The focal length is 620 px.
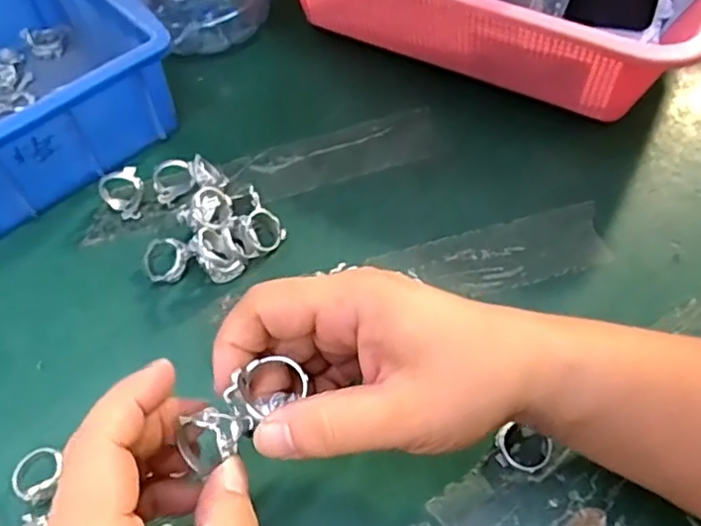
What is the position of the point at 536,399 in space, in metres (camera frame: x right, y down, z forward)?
(0.065, 0.048, 0.220)

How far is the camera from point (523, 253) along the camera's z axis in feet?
1.179

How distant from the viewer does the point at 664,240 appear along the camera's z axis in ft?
1.186

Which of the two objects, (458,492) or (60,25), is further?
(60,25)

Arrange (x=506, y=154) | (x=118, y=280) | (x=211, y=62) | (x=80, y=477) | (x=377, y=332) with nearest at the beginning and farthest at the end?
(x=80, y=477) < (x=377, y=332) < (x=118, y=280) < (x=506, y=154) < (x=211, y=62)

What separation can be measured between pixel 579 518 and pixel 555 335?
10.3cm

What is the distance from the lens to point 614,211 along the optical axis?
378 mm

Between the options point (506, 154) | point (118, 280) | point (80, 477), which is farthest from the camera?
point (506, 154)

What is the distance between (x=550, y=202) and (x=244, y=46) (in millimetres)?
251

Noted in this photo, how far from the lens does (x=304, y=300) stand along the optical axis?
21.8 cm

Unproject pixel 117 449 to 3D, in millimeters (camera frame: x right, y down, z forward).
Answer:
(-70, 56, 186)

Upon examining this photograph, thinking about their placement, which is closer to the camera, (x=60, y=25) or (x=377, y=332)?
(x=377, y=332)

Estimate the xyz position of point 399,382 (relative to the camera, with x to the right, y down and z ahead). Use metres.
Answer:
(0.016, 0.040, 0.207)

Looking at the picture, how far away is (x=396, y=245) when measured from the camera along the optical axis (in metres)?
0.361

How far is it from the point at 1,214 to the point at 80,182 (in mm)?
49

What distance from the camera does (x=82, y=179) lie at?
0.390 meters

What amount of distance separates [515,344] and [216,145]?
266 millimetres

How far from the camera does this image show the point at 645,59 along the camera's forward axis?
1.131 feet

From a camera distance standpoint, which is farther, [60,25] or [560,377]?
[60,25]

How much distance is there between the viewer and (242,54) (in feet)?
1.510

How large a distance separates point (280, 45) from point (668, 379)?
36.0cm

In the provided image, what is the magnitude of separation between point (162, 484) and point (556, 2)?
363mm

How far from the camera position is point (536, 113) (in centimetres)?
42.4
